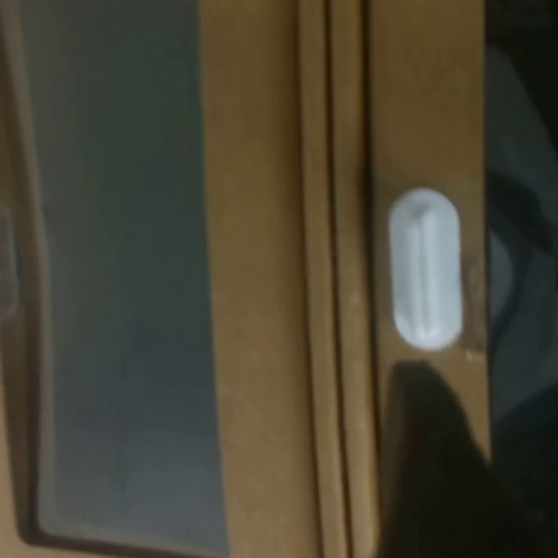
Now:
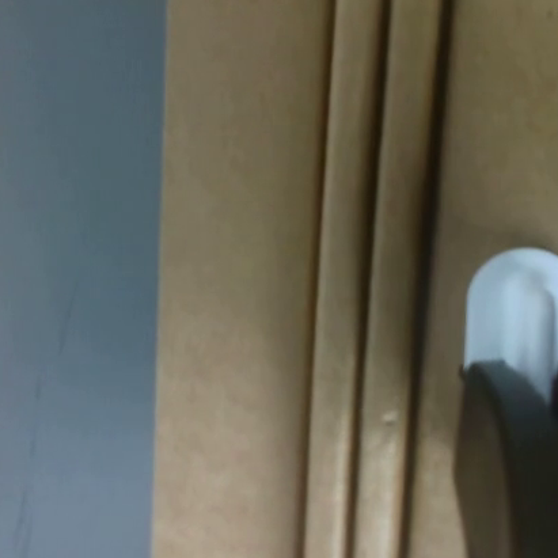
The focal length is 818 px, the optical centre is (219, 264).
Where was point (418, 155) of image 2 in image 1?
[352, 137]
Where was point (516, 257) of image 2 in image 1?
[416, 197]
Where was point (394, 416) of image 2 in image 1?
[356, 297]
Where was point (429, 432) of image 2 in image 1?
[378, 305]
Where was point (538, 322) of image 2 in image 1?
[431, 227]
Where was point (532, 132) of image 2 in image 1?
[416, 116]
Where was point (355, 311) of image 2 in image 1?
[326, 236]
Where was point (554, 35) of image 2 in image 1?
[421, 59]
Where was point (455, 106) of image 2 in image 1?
[370, 106]
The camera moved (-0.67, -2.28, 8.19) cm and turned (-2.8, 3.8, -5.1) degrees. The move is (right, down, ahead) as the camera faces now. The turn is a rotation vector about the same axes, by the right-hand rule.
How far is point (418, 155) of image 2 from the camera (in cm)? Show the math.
In image 1: (352, 137)
Lens distortion: small
Corrected for the turn = (352, 137) rotated by (2.8, -3.8, 5.1) degrees = (310, 107)
Shift in x = 310 - 418 = -108 px
Pixels from centre = 310 - 219 = 91 px
Depth = (focal length * move right - pixels from centre * move ahead) / shift = (818 * (-0.67) - 91 * 8.19) / (-108) = (-548.06 - 745.29) / (-108) = -1293.35 / (-108) = 12.0 cm
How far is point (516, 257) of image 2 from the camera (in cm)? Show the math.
In image 1: (416, 197)
Lens distortion: small
Corrected for the turn = (416, 197) rotated by (2.8, -3.8, 5.1) degrees = (367, 173)
Shift in x = 367 - 516 = -149 px
Pixels from centre = 367 - 219 = 148 px
Depth = (focal length * move right - pixels from centre * move ahead) / shift = (818 * (-0.67) - 148 * 8.19) / (-149) = (-548.06 - 1212.12) / (-149) = -1760.18 / (-149) = 11.8 cm
